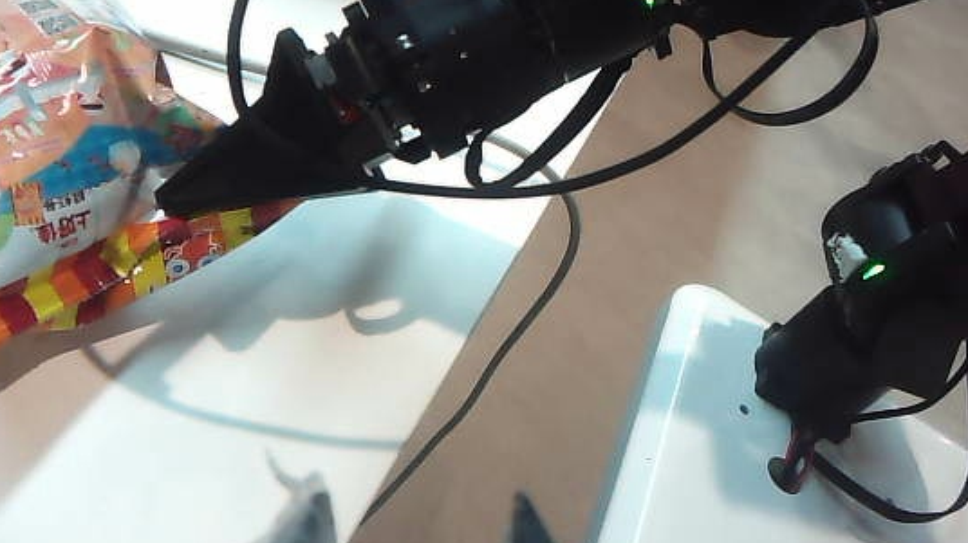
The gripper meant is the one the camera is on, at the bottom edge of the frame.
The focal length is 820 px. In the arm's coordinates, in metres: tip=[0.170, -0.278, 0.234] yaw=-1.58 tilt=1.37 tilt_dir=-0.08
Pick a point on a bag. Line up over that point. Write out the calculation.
Bag: pixel (47, 168)
Spot straight below the gripper: below the image
Error right in the image ~ -0.099 m
Error up in the image ~ 0.151 m
Image right, in the arm's axes = (cos(yaw), sin(yaw)) = (cos(-1.58), sin(-1.58)) = (-0.009, -1.000)
Image up, in the arm's axes = (-sin(yaw), cos(yaw)) = (1.000, -0.009)
Move = error right * image right + error up * image up = -0.099 * (-0.009, -1.000) + 0.151 * (1.000, -0.009) = (0.152, 0.098) m
Goal = tip + move = (0.170, -0.278) + (0.152, 0.098) = (0.322, -0.180) m
Length of the move = sqrt(0.152**2 + 0.098**2) = 0.181 m
Lined up already (within 0.02 m)? 0.181 >= 0.02, so no
